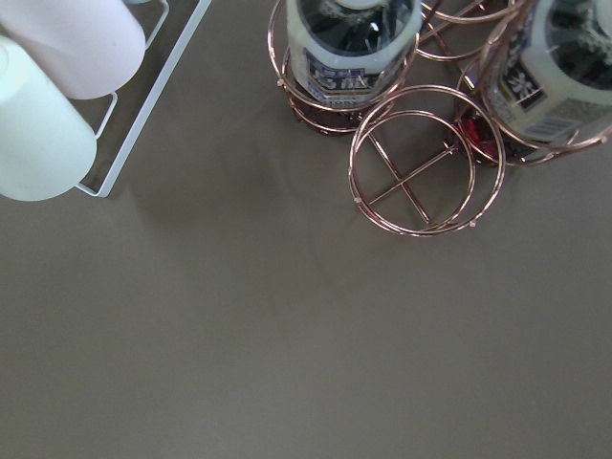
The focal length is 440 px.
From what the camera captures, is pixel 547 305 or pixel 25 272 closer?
pixel 547 305

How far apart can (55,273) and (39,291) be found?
2.0 centimetres

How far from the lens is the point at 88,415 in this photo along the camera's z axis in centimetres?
35.4

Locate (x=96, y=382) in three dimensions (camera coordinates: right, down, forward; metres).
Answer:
(-0.168, 0.120, 0.355)

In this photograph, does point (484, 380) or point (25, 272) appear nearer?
point (484, 380)

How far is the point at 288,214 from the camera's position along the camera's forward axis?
34.8 cm

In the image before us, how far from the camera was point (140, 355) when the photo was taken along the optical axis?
0.354 m

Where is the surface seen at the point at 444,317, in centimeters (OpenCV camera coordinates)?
(10.4, 6.5, 33.8)

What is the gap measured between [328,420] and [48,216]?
277 millimetres

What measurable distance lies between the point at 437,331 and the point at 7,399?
34.9cm

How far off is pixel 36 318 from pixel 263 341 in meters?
0.186

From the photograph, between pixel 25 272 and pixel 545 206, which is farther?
pixel 25 272

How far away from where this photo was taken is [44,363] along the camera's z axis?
358 millimetres

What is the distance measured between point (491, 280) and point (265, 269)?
0.566 ft

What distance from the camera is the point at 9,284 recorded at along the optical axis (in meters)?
0.362

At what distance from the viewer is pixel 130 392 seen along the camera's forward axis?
35.3cm

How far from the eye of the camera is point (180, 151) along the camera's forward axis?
1.172 feet

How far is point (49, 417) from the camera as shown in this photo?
1.169 ft

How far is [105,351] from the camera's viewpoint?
1.165 ft

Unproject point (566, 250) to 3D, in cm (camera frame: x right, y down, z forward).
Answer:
(19.4, 1.3, 33.1)

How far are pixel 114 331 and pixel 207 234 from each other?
0.354 feet
